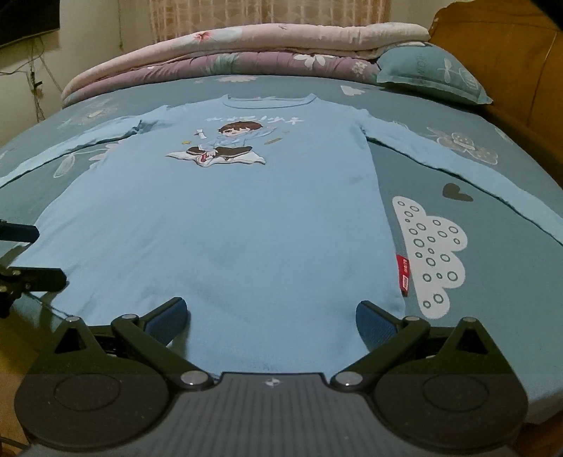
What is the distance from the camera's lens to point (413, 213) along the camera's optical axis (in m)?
0.218

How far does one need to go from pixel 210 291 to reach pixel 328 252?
8.4cm

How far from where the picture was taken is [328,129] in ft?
1.179

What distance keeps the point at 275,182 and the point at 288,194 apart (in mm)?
24

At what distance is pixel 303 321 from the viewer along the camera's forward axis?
145 millimetres

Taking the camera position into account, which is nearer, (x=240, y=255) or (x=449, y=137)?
(x=240, y=255)

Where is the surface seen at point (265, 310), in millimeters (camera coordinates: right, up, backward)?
(-5, -40, -150)

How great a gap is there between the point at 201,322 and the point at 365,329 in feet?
0.301

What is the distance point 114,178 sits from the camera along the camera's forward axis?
0.881 feet

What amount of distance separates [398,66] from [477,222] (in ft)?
2.453

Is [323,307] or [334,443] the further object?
[323,307]

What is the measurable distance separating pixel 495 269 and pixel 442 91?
810mm

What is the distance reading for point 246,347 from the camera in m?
0.134

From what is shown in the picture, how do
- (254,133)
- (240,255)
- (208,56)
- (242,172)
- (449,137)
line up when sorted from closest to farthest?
(240,255), (242,172), (254,133), (449,137), (208,56)

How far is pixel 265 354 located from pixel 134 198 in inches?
7.84

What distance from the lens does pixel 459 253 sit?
0.180 meters

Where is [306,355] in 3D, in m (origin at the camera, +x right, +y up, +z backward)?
(0.017, -0.061, -0.130)

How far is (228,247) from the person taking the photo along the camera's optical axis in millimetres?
185

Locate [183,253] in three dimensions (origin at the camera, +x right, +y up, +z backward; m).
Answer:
(-0.065, -0.008, -0.181)

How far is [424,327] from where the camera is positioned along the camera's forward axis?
78 millimetres

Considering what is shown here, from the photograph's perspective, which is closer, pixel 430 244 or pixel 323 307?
pixel 323 307

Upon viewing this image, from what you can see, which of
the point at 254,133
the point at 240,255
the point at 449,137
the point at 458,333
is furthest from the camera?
the point at 449,137

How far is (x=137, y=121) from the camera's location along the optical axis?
432 mm
